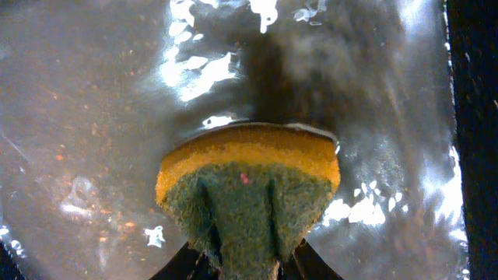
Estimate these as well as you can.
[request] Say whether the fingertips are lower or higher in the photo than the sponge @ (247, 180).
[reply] In the photo, the fingertips appear lower than the sponge @ (247, 180).
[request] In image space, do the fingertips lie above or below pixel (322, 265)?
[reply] The fingertips appear above pixel (322, 265) in the image.
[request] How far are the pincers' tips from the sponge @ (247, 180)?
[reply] Distance from the claw tips to the sponge @ (247, 180) is estimated at 3.9cm.
